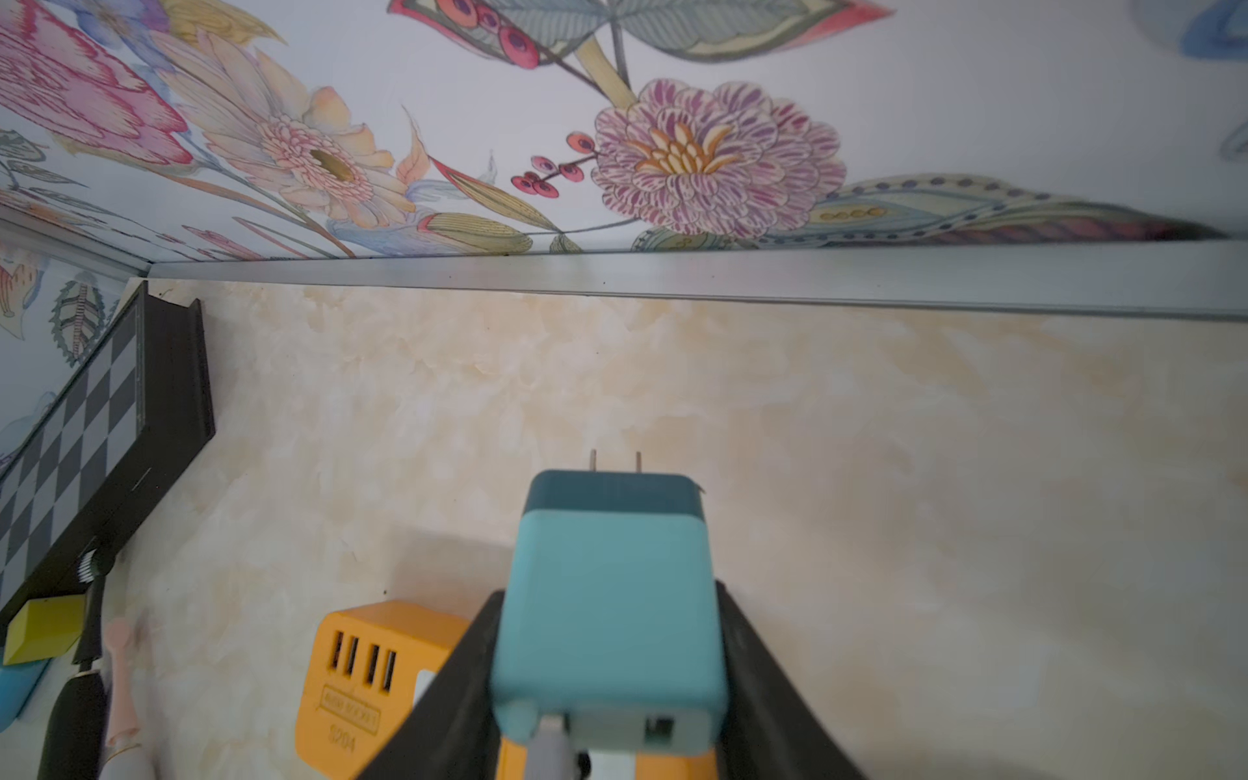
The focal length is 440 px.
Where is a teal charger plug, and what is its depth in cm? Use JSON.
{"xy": [608, 648], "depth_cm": 7.2}
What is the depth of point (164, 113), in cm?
20.3
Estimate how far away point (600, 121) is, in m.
0.153
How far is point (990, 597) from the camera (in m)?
0.116
